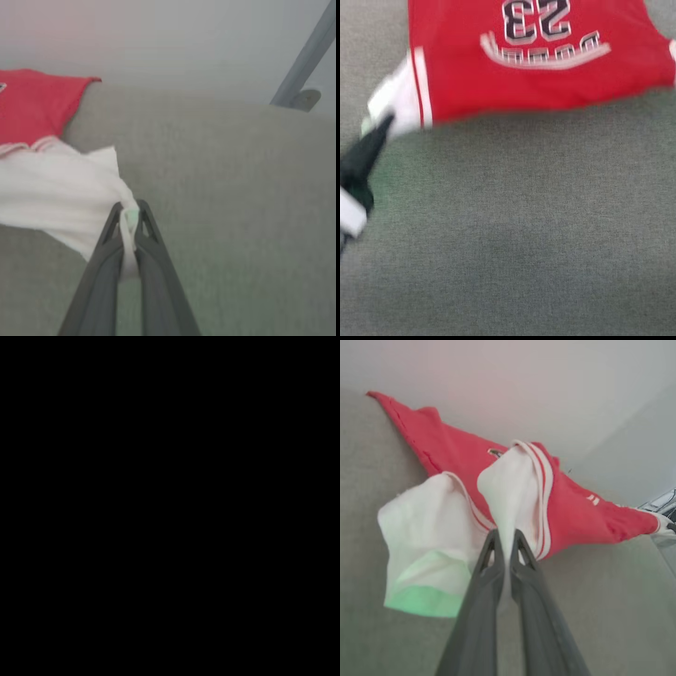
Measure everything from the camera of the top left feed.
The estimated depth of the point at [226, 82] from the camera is 41.7 cm.
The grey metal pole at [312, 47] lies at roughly 39.8 cm from the camera.
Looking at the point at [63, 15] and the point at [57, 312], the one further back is the point at [63, 15].
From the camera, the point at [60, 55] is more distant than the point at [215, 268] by 17.5 cm.
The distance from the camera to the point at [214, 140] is 25.9 cm.
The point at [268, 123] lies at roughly 29.5 cm from the camera.
